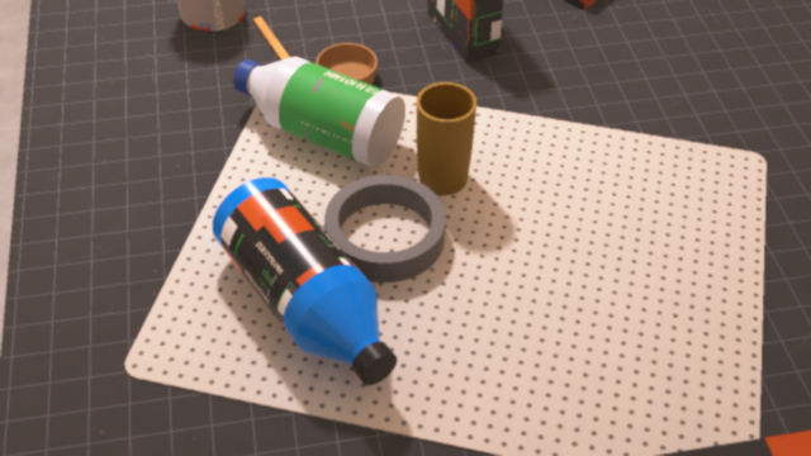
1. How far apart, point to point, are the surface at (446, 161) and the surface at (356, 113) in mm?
87 mm
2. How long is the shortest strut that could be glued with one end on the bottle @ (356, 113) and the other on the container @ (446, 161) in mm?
29 mm
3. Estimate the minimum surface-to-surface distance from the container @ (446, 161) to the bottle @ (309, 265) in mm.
112 mm
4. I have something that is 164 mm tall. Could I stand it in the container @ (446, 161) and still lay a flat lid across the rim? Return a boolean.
False
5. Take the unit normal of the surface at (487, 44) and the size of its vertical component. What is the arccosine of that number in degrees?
90°
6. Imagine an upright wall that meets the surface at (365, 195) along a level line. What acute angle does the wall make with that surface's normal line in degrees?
89°
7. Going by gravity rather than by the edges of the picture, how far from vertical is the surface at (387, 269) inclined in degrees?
1°
